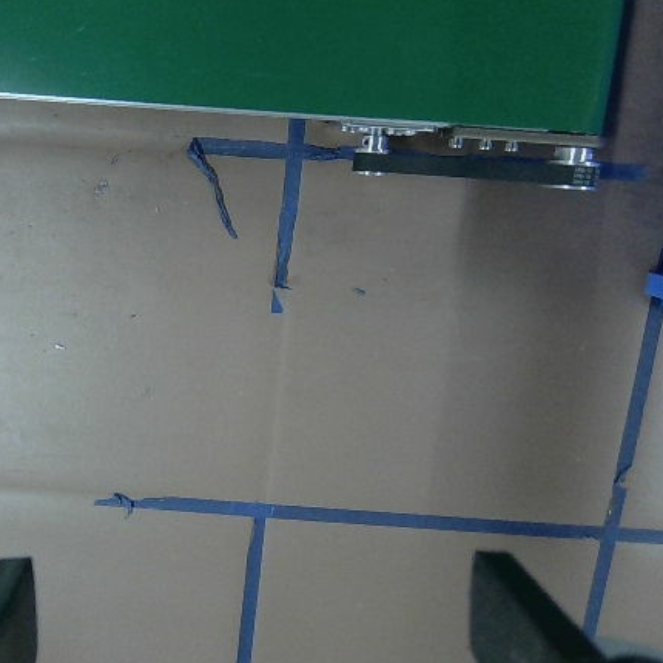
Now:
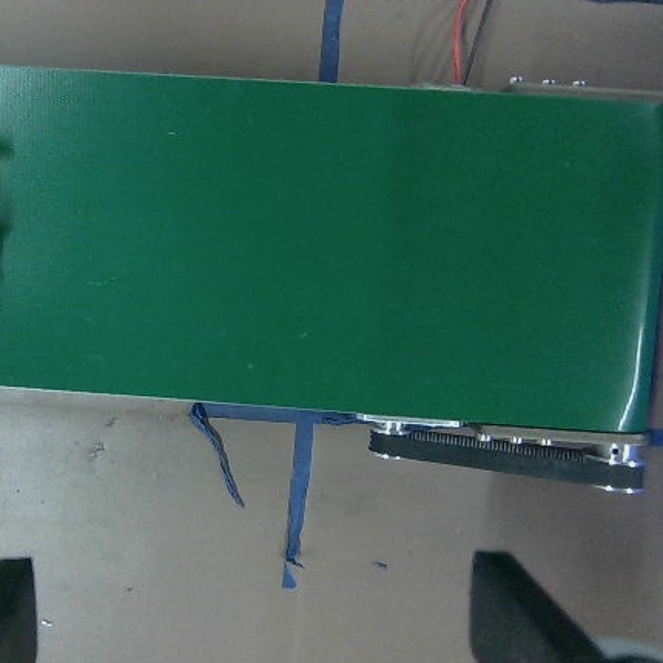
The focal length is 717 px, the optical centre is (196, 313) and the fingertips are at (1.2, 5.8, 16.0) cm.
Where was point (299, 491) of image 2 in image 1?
[288, 222]
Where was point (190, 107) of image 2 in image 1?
out of view
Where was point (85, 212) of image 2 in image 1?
out of view
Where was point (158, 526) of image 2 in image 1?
[159, 257]
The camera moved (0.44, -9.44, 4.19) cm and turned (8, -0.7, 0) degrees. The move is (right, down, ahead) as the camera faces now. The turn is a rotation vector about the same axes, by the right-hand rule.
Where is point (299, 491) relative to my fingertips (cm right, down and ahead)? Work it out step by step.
Match in image 1: (288, 222)
Lens distortion: small
With the camera's turn undone = (288, 222) rotated by (-8, 0.7, 0) degrees = (296, 323)
Disparity in y = 323 - 491 = -168 px
Pixels from centre = 323 - 313 = 10 px
Depth = (focal length * move down - pixels from centre * move ahead) / disparity = (717 * (-9.44) - 10 * 4.19) / (-168) = (-6768.48 - 41.9) / (-168) = -6810.38 / (-168) = 40.5 cm
Right of the camera = (x - centre x) * depth / focal length = (299 - 196) * 40.5 / 717 = 5.8 cm
Down from the camera = (y - centre y) * depth / focal length = (491 - 313) * 40.5 / 717 = 10.1 cm
From the fingertips = (right, down, depth) - fingertips = (5.8, 10.1, 40.5) - (1.2, 5.8, 16.0) = (4.6, 4.3, 24.5) cm
Is that point where the fingertips would close? no
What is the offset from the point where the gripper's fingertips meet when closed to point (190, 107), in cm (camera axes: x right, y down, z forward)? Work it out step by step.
Match in image 1: out of view, so can't triangulate
Depth by eye: about 32.9 cm
Right of the camera = (x - centre x) * depth / focal length = (190 - 196) * 32.9 / 717 = -0.3 cm
Down from the camera = (y - centre y) * depth / focal length = (107 - 313) * 32.9 / 717 = -9.5 cm
From the fingertips = (right, down, depth) - fingertips = (-0.3, -9.5, 32.9) - (1.2, 5.8, 16.0) = (-1.5, -15.3, 16.9) cm
Is that point where the fingertips would close? no
